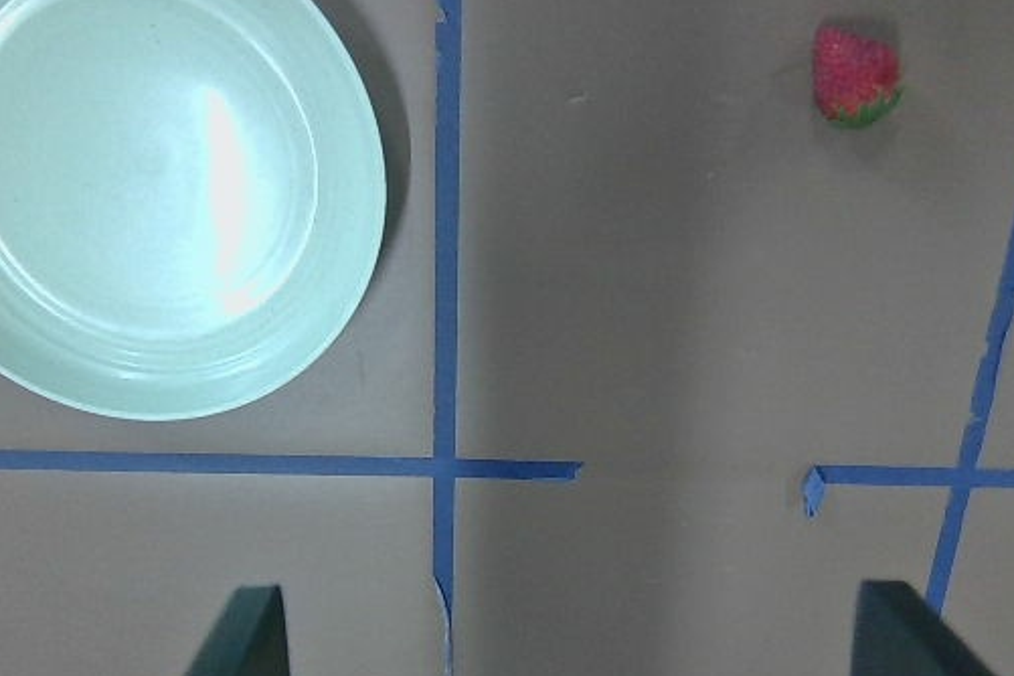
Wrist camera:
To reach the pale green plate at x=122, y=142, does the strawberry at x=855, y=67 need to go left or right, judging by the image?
left
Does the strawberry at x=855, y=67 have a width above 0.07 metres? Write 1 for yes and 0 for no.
0
